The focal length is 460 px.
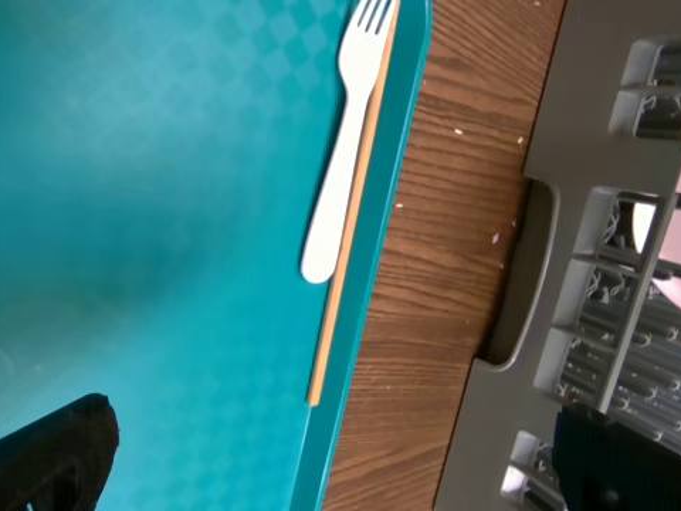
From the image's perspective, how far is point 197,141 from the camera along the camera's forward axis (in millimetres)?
210

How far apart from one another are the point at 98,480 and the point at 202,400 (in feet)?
0.54

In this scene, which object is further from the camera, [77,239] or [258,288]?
[258,288]

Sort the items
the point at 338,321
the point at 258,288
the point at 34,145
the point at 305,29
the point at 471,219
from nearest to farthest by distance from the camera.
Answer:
the point at 34,145 → the point at 305,29 → the point at 258,288 → the point at 338,321 → the point at 471,219

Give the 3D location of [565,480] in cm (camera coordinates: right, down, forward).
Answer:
(4.5, 4.5, 9.2)

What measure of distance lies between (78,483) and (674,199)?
0.30 m

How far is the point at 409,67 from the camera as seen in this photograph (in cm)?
24.8

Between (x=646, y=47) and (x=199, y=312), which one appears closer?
(x=199, y=312)

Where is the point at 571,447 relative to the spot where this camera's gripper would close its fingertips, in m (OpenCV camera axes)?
(0.047, 0.004, -0.005)

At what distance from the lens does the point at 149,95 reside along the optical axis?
0.637 ft

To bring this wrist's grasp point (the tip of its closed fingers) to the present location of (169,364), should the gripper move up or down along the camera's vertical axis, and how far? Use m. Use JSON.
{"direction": "down", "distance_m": 0.021}

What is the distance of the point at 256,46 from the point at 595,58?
0.750 ft

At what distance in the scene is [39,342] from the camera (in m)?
0.20

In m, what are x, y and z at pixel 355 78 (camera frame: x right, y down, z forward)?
(0.008, -0.091, 0.239)

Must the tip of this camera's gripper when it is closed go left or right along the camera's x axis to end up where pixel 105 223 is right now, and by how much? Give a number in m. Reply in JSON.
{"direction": "left", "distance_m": 0.100}

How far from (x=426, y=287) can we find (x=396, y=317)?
3.1 centimetres

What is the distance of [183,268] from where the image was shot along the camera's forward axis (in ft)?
0.73

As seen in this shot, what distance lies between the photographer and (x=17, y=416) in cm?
19.9

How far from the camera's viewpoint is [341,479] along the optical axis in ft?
1.09

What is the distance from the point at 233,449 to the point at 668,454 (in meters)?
0.24

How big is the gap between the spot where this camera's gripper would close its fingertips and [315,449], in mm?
220

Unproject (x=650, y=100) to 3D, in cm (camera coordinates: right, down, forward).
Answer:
(19.0, -9.5, 28.1)

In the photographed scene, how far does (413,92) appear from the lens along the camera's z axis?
0.25 m

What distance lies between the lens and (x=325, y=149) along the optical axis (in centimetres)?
24.8

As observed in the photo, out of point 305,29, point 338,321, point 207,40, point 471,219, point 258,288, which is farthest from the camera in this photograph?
point 471,219

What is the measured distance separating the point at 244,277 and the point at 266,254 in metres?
0.02

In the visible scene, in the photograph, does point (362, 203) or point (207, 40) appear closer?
point (207, 40)
